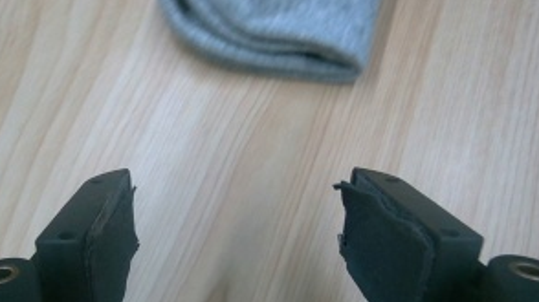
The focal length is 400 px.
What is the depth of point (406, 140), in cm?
14.0
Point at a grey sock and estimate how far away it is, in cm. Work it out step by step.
Position in the image: (283, 32)
Opposite edges: (178, 35), (371, 35)
Size in pixels = 371 - 178 = 193 px
Physical size ≈ 7.5 cm
Depth = focal length * physical size / size in pixels = 400 * 7.5 / 193 = 15.5 cm
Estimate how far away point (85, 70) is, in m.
0.175
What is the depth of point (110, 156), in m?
0.157
